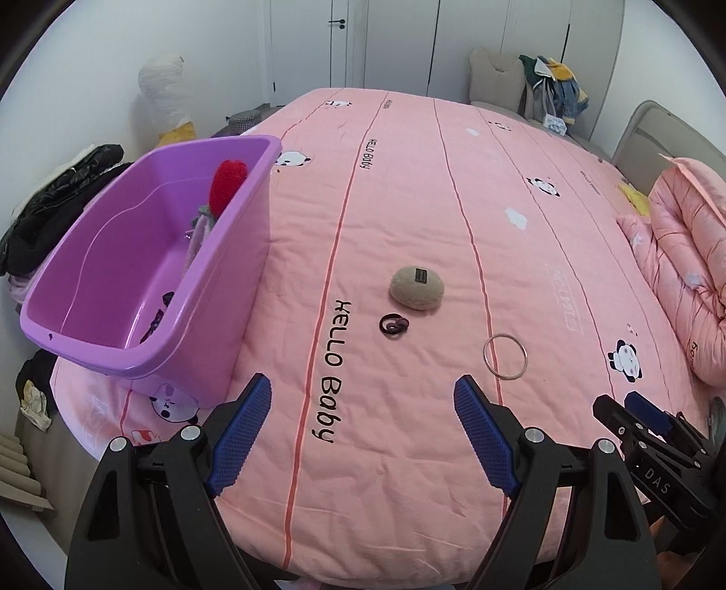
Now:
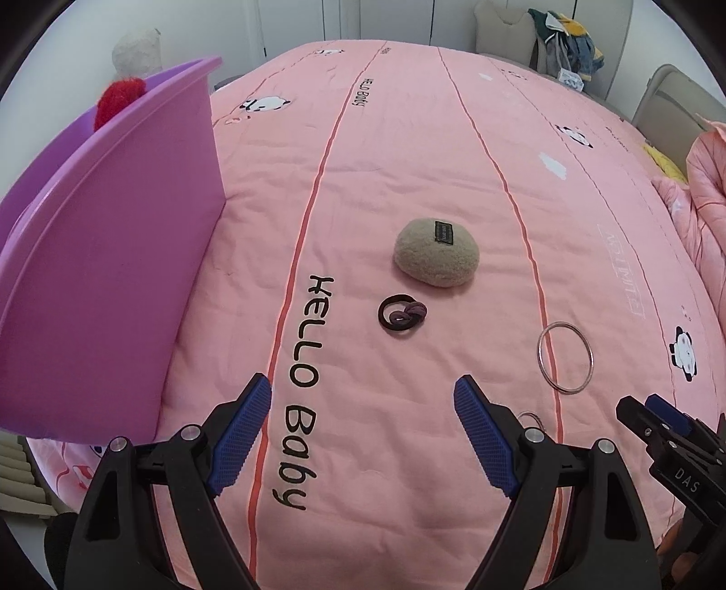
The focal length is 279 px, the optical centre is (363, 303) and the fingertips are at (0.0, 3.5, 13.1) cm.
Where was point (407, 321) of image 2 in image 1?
[397, 329]
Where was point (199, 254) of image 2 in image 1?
[256, 281]
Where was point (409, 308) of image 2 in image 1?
[398, 321]
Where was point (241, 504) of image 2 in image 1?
[290, 440]
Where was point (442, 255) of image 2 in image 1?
[419, 290]
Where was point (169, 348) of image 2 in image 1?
[237, 342]
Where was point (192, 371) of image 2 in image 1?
[256, 357]
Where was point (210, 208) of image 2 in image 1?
[261, 248]
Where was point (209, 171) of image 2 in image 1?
[263, 223]
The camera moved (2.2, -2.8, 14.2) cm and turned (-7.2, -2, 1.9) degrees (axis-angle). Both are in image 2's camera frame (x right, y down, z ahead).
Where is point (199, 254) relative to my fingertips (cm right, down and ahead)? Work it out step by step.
In image 1: (256, 281)
Lens distortion: too large to triangulate
Estimated depth ≈ 24.6 cm
Right of the camera ≈ -16.7 cm
Down from the camera ≈ -5.0 cm
From the fingertips = (right, down, depth) - fingertips = (-16.7, -5.0, 24.6) - (0.0, 3.5, 13.1) = (-16.7, -8.5, 11.5) cm
Is that point where the fingertips would close? no
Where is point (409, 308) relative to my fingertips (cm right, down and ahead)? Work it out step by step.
In image 1: (398, 321)
Lens distortion: small
With the camera's turn undone = (398, 321) rotated by (7.2, 2, -1.9) degrees = (408, 285)
Disparity in y = 285 - 308 = -23 px
Pixels from centre = 285 - 303 = -18 px
Depth = (focal length * move down - pixels from centre * move ahead) / disparity = (279 * (-2.8) - (-18) * 14.2) / (-23) = (-781.2 - (-255.6)) / (-23) = -525.6 / (-23) = 22.9 cm
Right of the camera = (x - centre x) * depth / focal length = (409 - 363) * 22.9 / 279 = 3.8 cm
Down from the camera = (y - centre y) * depth / focal length = (308 - 303) * 22.9 / 279 = 0.4 cm
From the fingertips = (right, down, depth) - fingertips = (3.8, 0.4, 22.9) - (0.0, 3.5, 13.1) = (3.8, -3.1, 9.8) cm
Is that point where the fingertips would close? no
